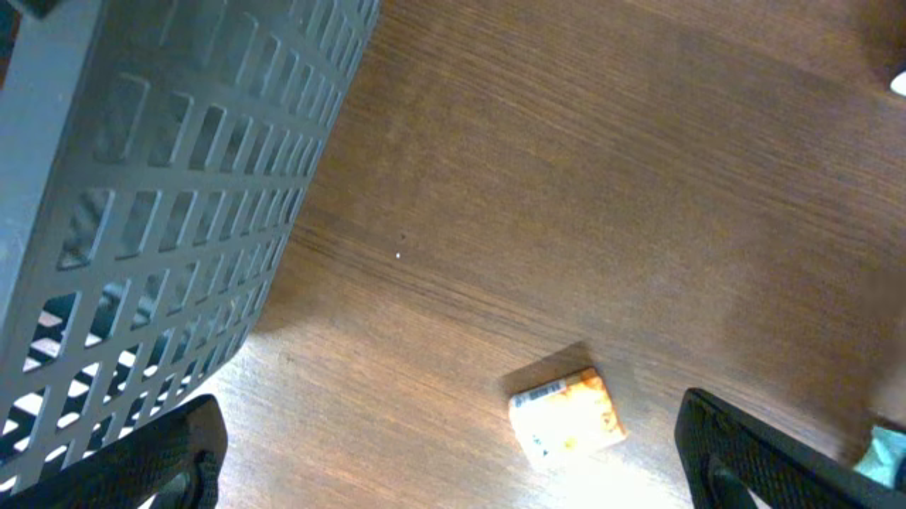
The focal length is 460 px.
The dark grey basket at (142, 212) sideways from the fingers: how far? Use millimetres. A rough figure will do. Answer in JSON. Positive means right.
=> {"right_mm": -112}
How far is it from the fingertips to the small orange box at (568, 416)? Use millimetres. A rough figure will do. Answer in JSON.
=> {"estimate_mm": 283}
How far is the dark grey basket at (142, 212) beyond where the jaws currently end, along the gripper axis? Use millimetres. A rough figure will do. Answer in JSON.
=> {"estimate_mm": 83}
